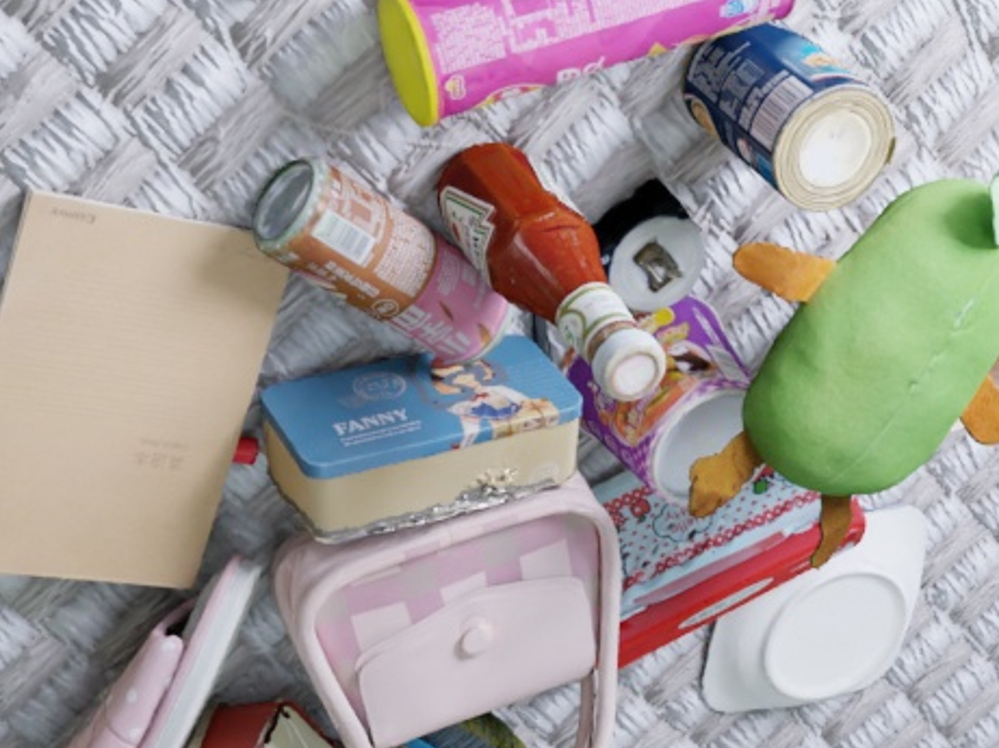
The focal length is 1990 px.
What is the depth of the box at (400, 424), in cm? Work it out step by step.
Edges: (267, 471), (580, 402)
Physical size ≈ 17.8 cm
Apparent size = √((580 − 267)² + (471 − 402)²) = 321 px
Distance = focal length × physical size ÷ apparent size = 1990 × 17.8 ÷ 321 = 110.3 cm
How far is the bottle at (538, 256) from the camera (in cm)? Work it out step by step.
Edges: (448, 160), (659, 387)
Physical size ≈ 15.8 cm
Apparent size = √((659 − 448)² + (387 − 160)²) = 310 px
Distance = focal length × physical size ÷ apparent size = 1990 × 15.8 ÷ 310 = 101.4 cm
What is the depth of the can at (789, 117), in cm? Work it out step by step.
Edges: (708, 41), (875, 180)
Physical size ≈ 11.8 cm
Apparent size = √((875 − 708)² + (180 − 41)²) = 217 px
Distance = focal length × physical size ÷ apparent size = 1990 × 11.8 ÷ 217 = 108.2 cm
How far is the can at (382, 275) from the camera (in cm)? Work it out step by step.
Edges: (264, 185), (501, 336)
Physical size ≈ 15.1 cm
Apparent size = √((501 − 264)² + (336 − 185)²) = 281 px
Distance = focal length × physical size ÷ apparent size = 1990 × 15.1 ÷ 281 = 106.9 cm
